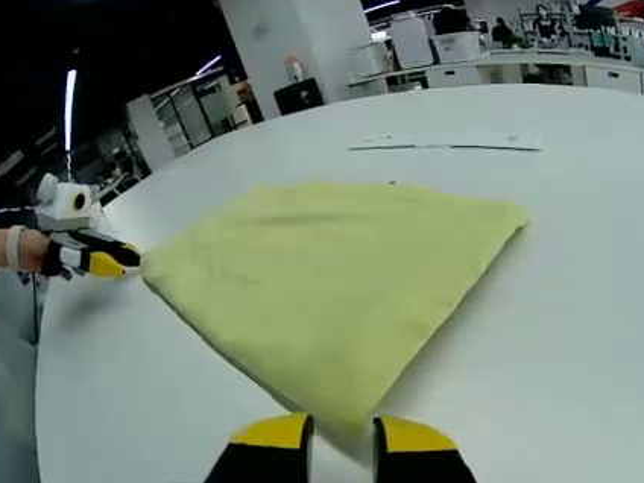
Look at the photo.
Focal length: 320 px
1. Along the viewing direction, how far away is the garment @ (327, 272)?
approx. 22.5 cm
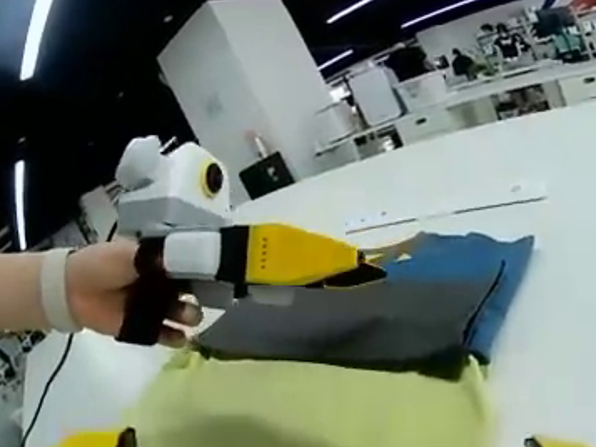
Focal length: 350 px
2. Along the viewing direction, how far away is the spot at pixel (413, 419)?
approx. 16.1 cm
